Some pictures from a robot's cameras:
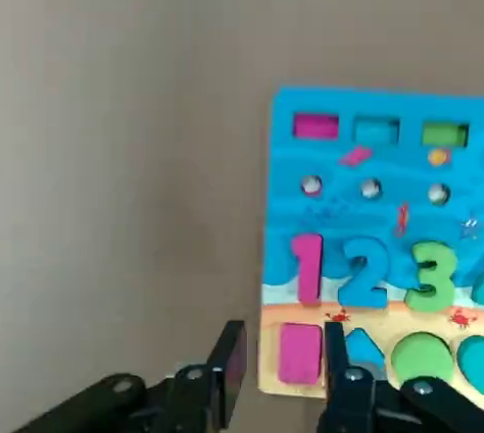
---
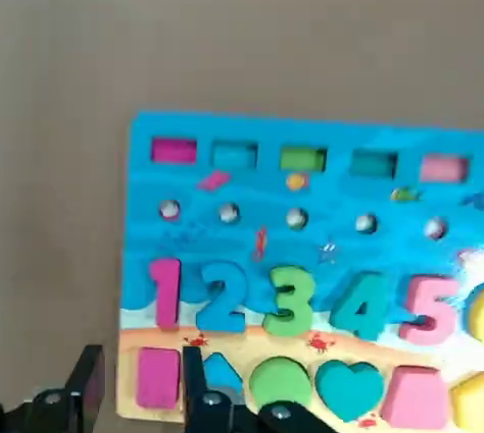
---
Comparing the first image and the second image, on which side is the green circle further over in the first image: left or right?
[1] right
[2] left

[1] right

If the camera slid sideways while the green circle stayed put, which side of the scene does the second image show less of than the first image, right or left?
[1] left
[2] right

[1] left

